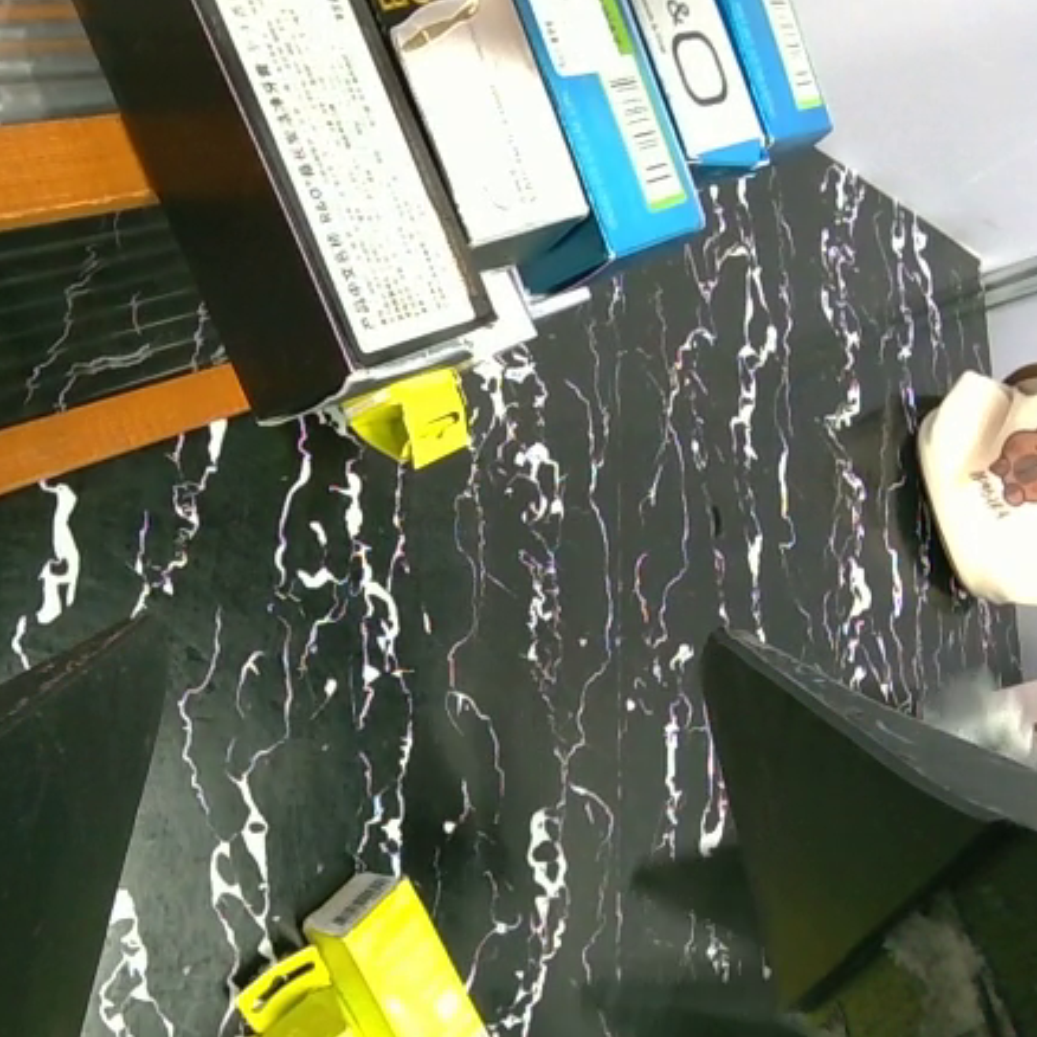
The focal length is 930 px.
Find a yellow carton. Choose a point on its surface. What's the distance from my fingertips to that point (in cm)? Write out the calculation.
Where the fingertips would meet: at (439, 649), depth ≈ 14.9 cm
Yellow carton: at (396, 983), depth ≈ 36.3 cm
Ahead = object depth - fingertip depth = 36.3 - 14.9 = 21.4 cm
Right of the fingertips ≈ -2.0 cm
Down from the fingertips ≈ 16.0 cm
Total distance = √(ahead² + right² + down²) = √(21.4² + (-2.0)² + 16.0²) = 26.8 cm
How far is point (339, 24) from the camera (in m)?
0.209
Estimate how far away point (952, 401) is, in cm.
75.1
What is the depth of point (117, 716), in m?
0.126
